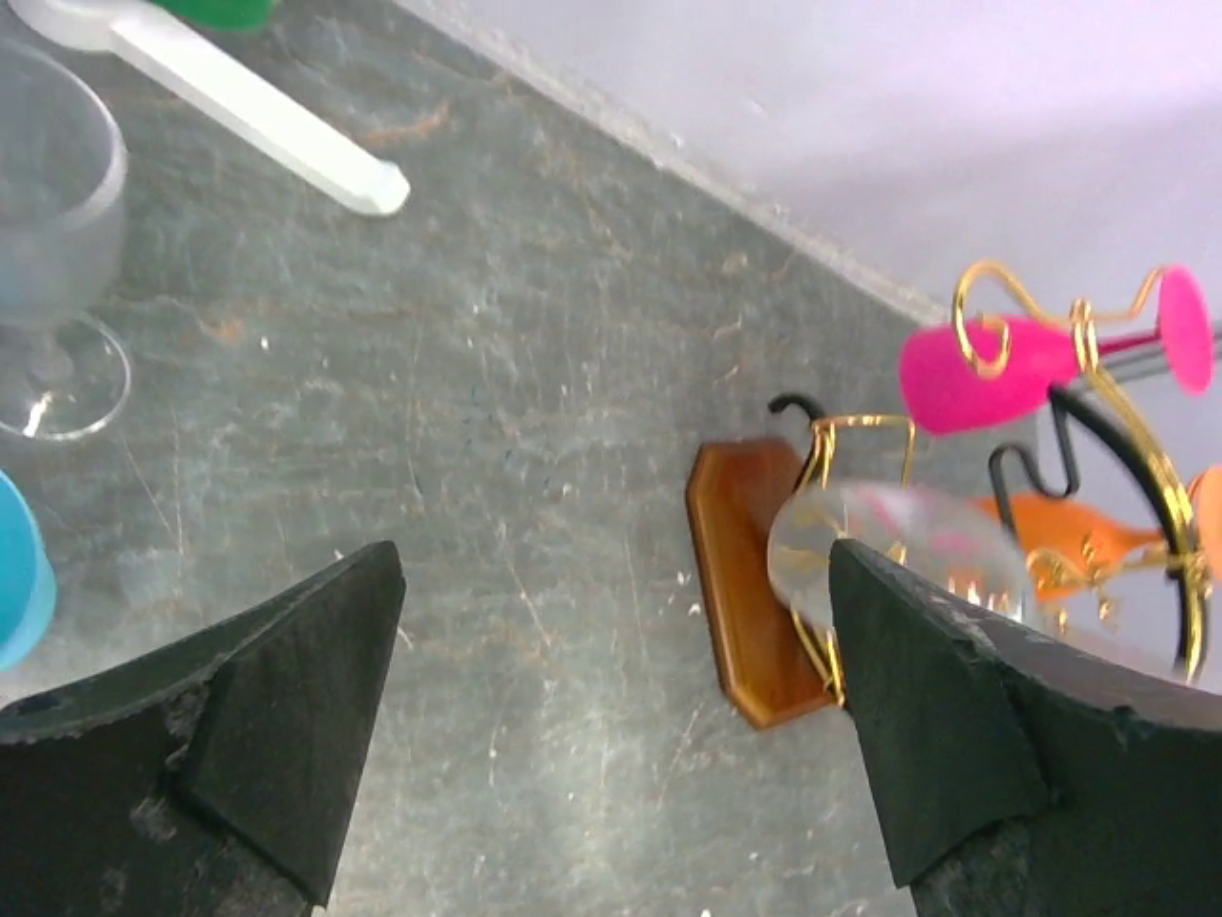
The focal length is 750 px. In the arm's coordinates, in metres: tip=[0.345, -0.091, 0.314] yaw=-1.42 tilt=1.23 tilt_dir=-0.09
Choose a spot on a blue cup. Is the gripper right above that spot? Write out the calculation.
Blue cup: at (27, 581)
Where the gripper would land: (291, 625)
Gap right in the picture ≈ -0.103 m
Gap up in the picture ≈ 0.002 m
Picture right, in the arm's axes = (cos(yaw), sin(yaw)) = (cos(-1.42), sin(-1.42)) = (0.150, -0.989)
Picture up, in the arm's axes = (-sin(yaw), cos(yaw)) = (0.989, 0.150)
Move = gap right × picture right + gap up × picture up = -0.103 × (0.150, -0.989) + 0.002 × (0.989, 0.150) = (-0.013, 0.102) m
Target = tip + move = (0.345, -0.091) + (-0.013, 0.102) = (0.332, 0.011) m
Distance to move = √((-0.013)² + 0.102²) = 0.103 m
Lined up (within 0.02 m)? 0.103 ≥ 0.02, so no
